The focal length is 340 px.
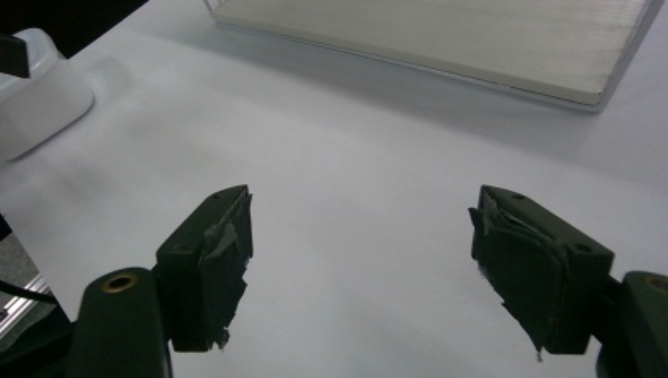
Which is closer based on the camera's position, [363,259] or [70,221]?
[363,259]

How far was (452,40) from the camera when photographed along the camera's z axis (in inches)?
10.49

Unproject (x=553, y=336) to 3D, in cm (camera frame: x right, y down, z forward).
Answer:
(4.5, 3.1, 7.0)

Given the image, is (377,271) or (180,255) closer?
(180,255)

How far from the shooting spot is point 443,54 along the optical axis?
260 millimetres

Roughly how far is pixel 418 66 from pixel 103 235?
28.1 cm

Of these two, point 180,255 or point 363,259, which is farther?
point 363,259

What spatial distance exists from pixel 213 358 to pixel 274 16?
1.059 feet

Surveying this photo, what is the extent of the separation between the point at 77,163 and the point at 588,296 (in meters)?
0.391

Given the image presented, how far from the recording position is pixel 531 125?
0.224 metres

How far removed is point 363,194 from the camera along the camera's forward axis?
0.228 meters

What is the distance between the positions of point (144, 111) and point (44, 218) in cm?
12.9

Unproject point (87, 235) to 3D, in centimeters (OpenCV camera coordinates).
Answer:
(-19.4, 3.7, 26.8)

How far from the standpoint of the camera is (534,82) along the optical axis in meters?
0.225

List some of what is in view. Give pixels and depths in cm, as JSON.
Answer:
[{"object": "dish", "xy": [30, 95], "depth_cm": 32.2}]

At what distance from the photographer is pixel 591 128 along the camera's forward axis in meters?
0.212

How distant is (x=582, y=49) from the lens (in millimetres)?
229

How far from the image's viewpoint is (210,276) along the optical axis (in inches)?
2.79
